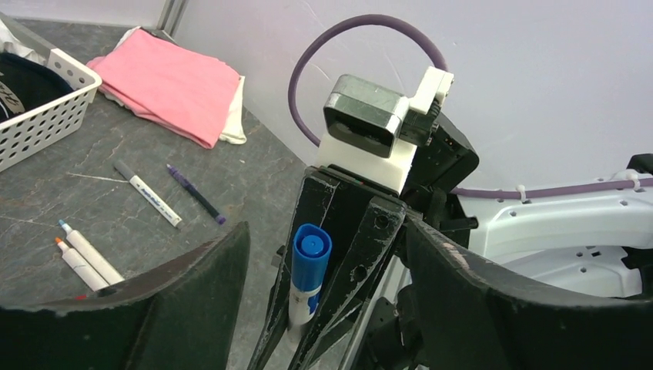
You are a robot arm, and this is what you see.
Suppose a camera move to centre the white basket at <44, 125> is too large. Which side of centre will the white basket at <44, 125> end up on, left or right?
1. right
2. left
1
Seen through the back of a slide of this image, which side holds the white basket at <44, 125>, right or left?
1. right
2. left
1
